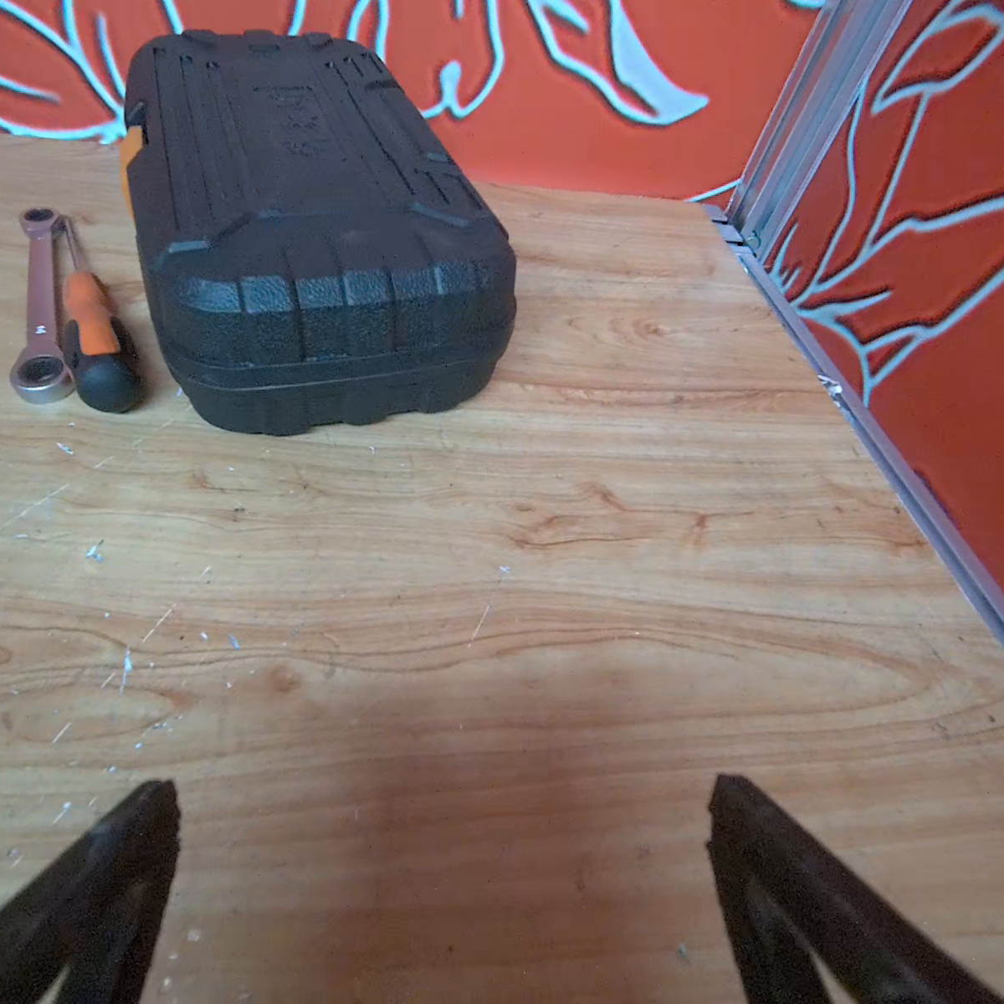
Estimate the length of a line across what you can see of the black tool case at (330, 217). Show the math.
Physical size ~ 13.3 cm
Edge pixels: (138, 252), (477, 191)
Size in pixels = sqrt((477 - 138)**2 + (252 - 191)**2) = 344 px
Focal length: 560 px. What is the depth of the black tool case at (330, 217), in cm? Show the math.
Distance from the camera = focal length * physical size / size in pixels = 560 * 13.3 / 344 = 21.7 cm
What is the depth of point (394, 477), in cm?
23.0
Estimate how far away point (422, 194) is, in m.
0.230
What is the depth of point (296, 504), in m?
0.216
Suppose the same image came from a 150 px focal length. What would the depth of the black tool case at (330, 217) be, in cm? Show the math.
Distance from the camera = focal length * physical size / size in pixels = 150 * 13.3 / 344 = 5.8 cm
